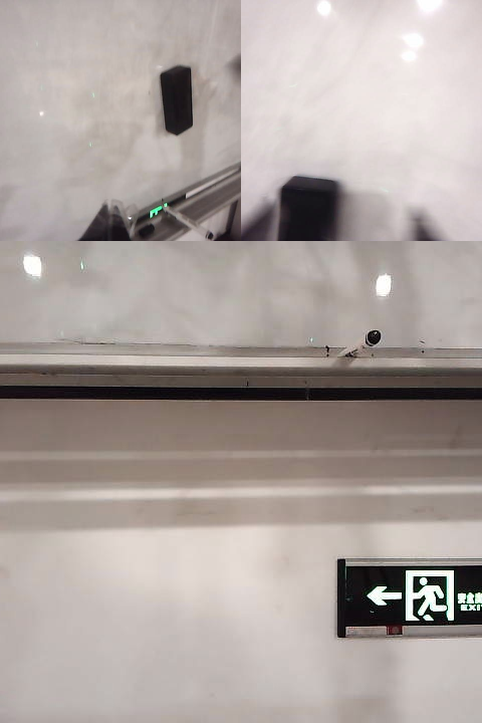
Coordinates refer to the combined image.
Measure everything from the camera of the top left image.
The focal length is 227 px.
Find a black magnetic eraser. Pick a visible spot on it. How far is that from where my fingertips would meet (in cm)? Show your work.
Where the fingertips would meet: at (108, 212), depth: about 9.5 cm
Black magnetic eraser: at (176, 100), depth: about 41.2 cm
Ahead = object depth - fingertip depth = 41.2 - 9.5 = 31.7 cm
Right of the fingertips: about 9.3 cm
Down from the fingertips: about -7.6 cm
Total distance = sqrt(ahead^2 + right^2 + down^2) = sqrt(31.7^2 + 9.3^2 + (-7.6)^2) = 33.9 cm
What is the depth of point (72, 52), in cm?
29.8
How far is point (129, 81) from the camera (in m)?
0.365
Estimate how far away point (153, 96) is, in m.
0.407
